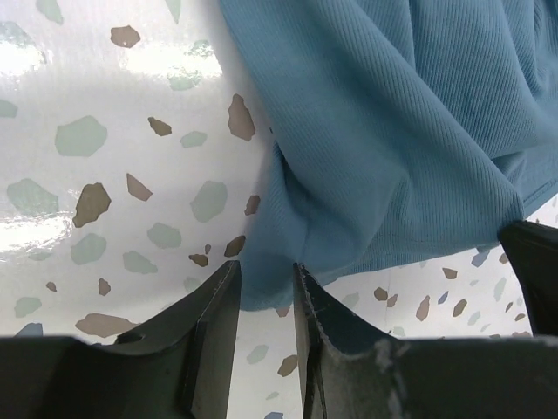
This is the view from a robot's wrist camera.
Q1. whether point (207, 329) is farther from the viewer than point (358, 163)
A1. No

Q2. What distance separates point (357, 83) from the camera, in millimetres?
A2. 146 millimetres

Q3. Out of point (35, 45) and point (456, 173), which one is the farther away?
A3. Point (456, 173)

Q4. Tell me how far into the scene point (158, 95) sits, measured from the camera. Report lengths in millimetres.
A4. 140 millimetres

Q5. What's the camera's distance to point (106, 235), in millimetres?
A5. 148 millimetres

